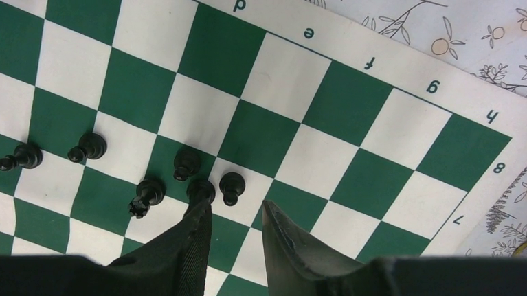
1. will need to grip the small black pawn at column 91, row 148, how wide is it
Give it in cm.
Roughly 1.3 cm
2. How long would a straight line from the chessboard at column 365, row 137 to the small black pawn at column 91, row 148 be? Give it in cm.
Roughly 15.6 cm
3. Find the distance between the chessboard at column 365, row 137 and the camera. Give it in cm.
Roughly 16.9 cm
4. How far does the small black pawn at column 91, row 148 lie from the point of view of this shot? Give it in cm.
Roughly 16.8 cm
